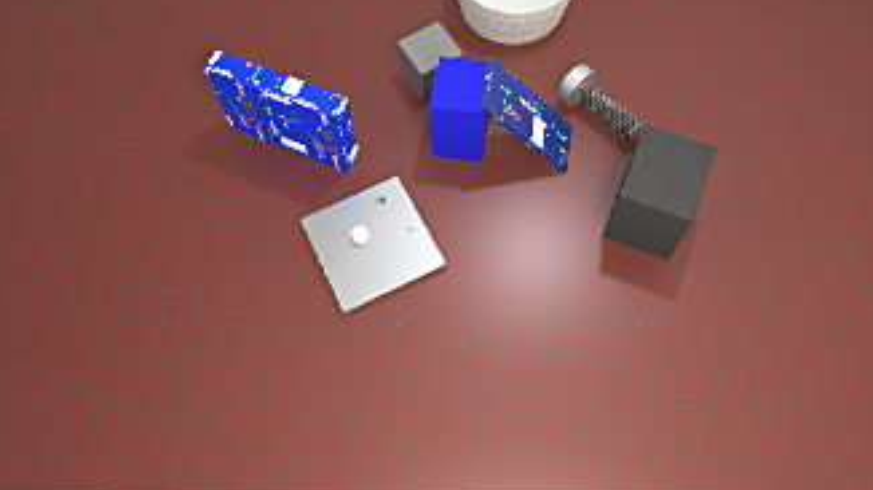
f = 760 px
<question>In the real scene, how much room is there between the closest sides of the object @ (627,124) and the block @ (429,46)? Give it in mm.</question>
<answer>88</answer>
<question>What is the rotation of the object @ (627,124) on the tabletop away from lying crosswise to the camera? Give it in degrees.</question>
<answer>47</answer>
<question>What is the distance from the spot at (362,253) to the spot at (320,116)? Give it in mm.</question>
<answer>119</answer>
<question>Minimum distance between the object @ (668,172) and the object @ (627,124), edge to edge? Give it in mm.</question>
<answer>22</answer>
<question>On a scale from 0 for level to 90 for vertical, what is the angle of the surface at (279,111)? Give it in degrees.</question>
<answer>89</answer>
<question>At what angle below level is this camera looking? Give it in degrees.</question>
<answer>67</answer>
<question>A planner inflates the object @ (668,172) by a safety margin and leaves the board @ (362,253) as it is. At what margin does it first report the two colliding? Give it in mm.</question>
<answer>134</answer>
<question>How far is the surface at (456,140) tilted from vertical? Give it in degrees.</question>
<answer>0</answer>
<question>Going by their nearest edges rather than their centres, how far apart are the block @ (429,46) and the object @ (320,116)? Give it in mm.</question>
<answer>80</answer>
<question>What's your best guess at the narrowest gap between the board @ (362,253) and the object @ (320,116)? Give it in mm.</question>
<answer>26</answer>
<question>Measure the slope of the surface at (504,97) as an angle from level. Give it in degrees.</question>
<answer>48</answer>
